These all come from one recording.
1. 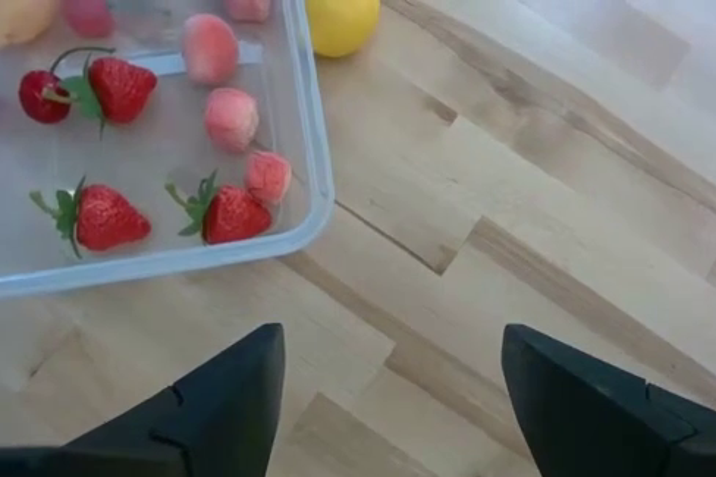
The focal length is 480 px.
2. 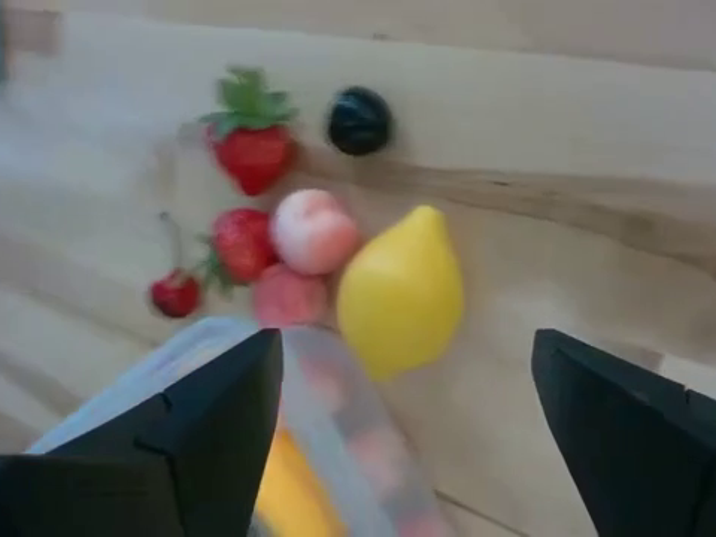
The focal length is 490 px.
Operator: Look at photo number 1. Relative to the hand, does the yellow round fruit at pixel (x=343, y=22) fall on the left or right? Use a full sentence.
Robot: The side of the gripper that the yellow round fruit at pixel (x=343, y=22) is on is the left.
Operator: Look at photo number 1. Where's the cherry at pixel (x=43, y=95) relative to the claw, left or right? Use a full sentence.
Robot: In the photo, the cherry at pixel (x=43, y=95) is found to the left of the gripper.
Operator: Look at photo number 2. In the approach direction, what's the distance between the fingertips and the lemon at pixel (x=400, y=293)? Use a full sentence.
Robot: The fingertips would come level with the lemon at pixel (x=400, y=293) after a forward move of 2 inches.
